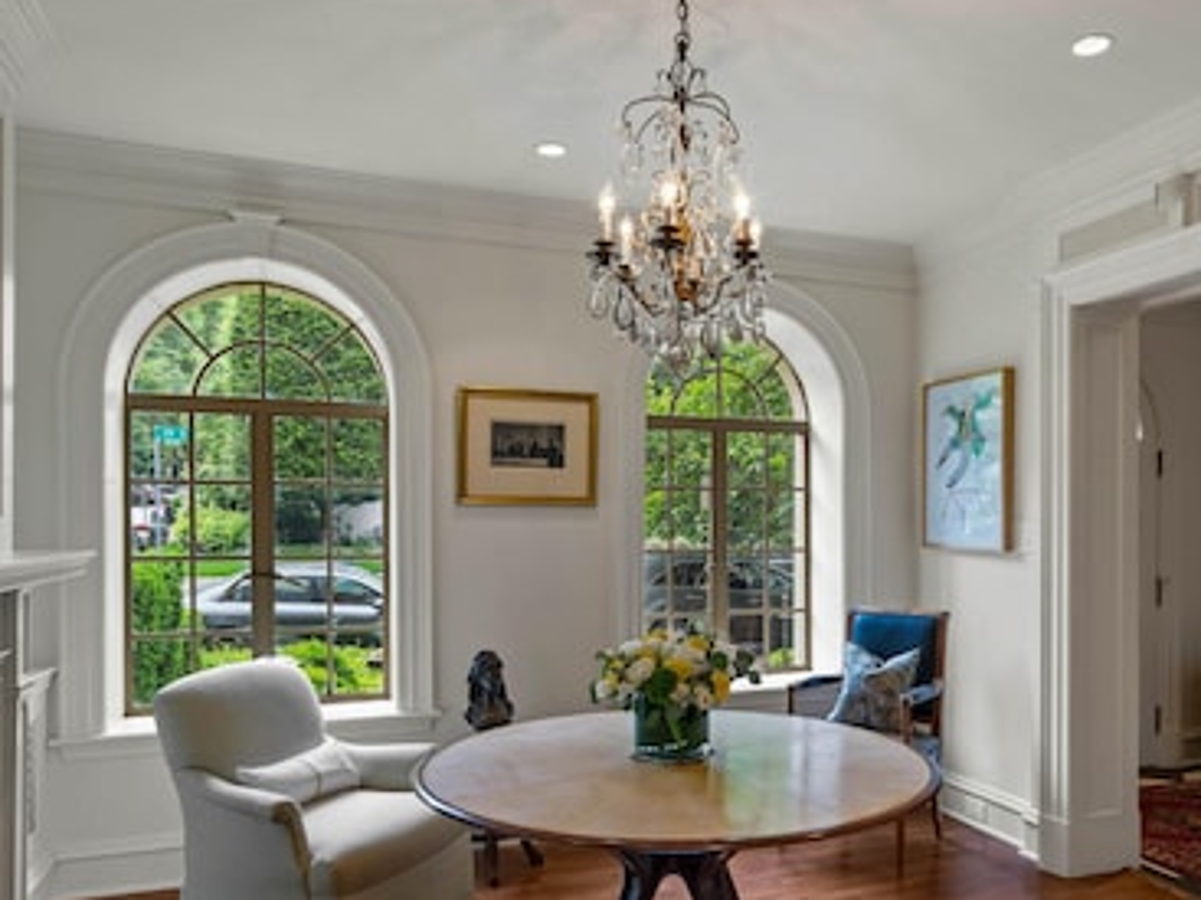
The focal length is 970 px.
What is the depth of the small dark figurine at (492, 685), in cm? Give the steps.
Edge pixels: (478, 651), (497, 728)
True span ≈ 32.1 cm
Span in the image = √((497 − 478)² + (728 − 651)²) = 79 px
Depth = focal length × true span / span in the image = 970 × 32.1 / 79 = 394.1 cm
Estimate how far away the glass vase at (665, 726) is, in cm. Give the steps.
Edge pixels: (632, 730), (710, 730)
True span ≈ 20.0 cm
Span in the image = 710 − 632 = 78 px
Depth = focal length × true span / span in the image = 970 × 20.0 / 78 = 248.7 cm
